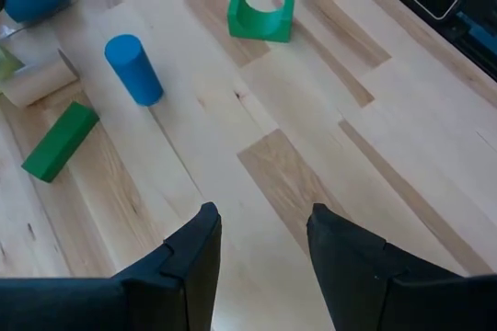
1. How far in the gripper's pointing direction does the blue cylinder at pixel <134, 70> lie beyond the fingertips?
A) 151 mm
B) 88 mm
A
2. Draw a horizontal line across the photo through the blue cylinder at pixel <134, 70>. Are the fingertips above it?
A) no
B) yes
A
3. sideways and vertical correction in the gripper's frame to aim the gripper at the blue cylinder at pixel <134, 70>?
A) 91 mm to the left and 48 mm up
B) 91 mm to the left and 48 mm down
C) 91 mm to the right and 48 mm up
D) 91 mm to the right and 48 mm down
A
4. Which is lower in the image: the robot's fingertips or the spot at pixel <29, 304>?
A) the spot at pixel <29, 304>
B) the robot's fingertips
A
